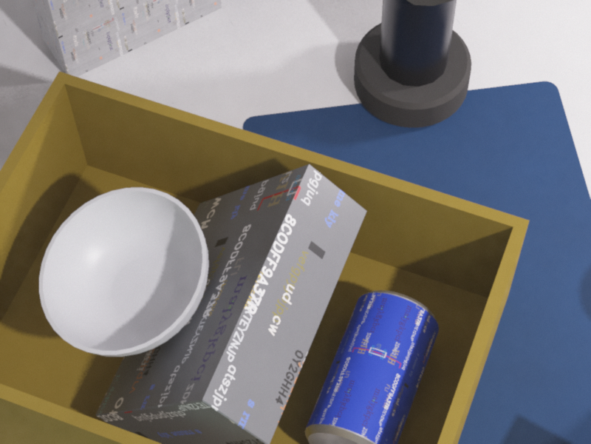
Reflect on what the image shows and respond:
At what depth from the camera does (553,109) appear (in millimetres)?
1134

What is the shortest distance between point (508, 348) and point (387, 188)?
0.171 m

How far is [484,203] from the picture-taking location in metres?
1.087

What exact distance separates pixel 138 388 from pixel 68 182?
0.231m

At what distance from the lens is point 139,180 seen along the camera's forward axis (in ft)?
3.592

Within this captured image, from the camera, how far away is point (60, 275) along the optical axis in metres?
0.957

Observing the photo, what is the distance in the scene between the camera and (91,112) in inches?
40.46

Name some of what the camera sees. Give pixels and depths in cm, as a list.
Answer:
- box [243,316]: 87.0 cm
- bowl [124,272]: 97.0 cm

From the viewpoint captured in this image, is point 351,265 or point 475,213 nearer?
point 475,213

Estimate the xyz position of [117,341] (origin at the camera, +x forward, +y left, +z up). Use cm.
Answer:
(93.9, 12.9, -8.6)

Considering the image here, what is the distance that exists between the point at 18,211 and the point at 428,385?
1.127ft

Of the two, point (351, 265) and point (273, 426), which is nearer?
point (273, 426)

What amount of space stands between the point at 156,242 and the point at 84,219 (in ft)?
0.184

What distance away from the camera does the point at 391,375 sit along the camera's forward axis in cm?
93.9

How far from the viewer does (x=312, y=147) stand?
1.117 metres

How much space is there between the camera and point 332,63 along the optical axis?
1.163 metres

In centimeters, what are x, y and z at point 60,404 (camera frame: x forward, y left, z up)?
(99.8, 18.1, -14.0)

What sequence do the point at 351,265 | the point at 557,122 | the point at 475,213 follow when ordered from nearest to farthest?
the point at 475,213, the point at 351,265, the point at 557,122
